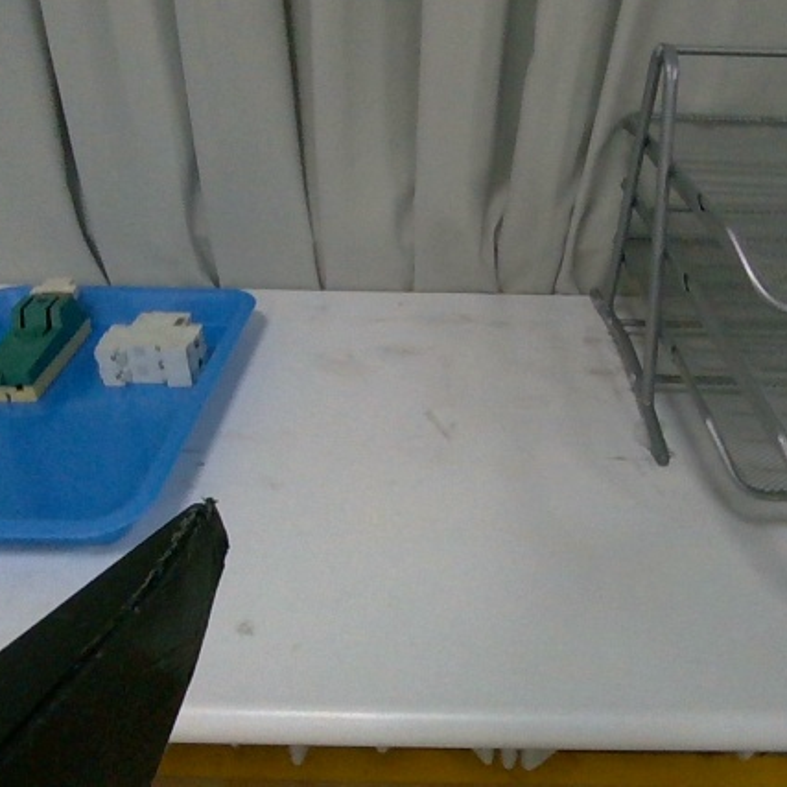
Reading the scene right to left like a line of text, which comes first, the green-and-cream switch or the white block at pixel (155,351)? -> the white block
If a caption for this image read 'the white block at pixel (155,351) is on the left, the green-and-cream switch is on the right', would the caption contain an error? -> yes
